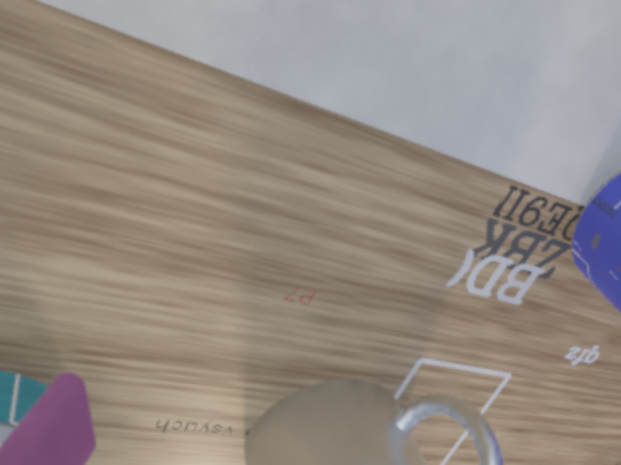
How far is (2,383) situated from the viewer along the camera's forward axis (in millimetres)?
244

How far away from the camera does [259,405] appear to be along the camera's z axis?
11.83 inches

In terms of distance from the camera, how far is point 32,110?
8.08 inches

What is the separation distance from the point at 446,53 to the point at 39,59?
13.0 centimetres

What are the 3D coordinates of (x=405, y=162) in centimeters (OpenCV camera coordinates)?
(3.7, -2.7, 24.7)

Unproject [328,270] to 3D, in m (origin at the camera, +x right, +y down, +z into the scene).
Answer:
(0.008, 0.016, 0.267)

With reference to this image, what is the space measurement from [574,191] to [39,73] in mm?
211

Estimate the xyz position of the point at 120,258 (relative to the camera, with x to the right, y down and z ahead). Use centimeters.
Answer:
(-6.8, 1.0, 24.0)

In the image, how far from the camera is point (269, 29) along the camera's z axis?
20.8 cm

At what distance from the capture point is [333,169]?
0.791ft

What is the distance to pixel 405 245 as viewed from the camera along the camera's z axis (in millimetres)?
269

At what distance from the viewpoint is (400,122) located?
0.237 m

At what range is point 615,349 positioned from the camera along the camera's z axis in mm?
348

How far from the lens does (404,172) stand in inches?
9.82
